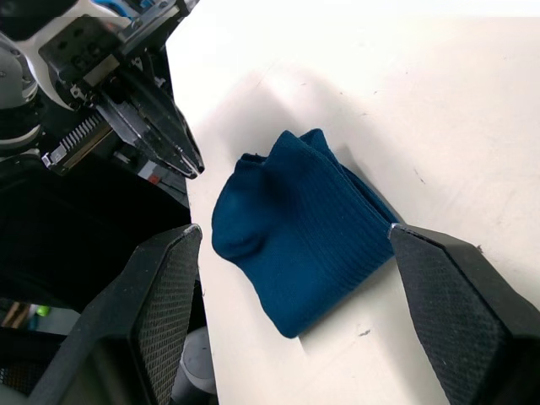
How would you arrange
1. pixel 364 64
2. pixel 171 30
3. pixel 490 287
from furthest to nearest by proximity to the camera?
pixel 364 64, pixel 171 30, pixel 490 287

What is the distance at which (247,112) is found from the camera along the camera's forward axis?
12.39 inches

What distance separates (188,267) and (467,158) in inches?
5.61

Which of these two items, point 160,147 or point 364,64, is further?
point 364,64

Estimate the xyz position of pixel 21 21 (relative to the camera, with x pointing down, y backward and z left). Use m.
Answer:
(-0.085, -0.153, 0.116)

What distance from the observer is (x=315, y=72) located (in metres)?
0.269

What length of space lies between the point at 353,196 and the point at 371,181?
0.034m

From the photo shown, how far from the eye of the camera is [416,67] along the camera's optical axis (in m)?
0.202

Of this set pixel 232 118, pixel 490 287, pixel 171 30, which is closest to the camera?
pixel 490 287

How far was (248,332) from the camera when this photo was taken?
201 millimetres

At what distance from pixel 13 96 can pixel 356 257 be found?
28.6cm

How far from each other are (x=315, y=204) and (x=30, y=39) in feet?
0.534

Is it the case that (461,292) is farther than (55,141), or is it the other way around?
(55,141)

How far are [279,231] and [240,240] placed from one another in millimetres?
25

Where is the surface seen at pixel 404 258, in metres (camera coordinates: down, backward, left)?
(0.016, -0.096, -0.040)

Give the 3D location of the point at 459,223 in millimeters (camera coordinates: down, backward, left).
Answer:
(9, -148, -87)

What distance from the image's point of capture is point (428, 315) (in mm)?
81

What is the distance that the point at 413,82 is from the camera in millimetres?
198

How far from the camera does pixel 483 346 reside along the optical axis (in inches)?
2.40

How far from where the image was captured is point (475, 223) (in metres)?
0.144

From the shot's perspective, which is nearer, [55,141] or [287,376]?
[287,376]

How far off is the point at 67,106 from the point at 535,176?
0.768 ft

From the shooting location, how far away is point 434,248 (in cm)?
7.7
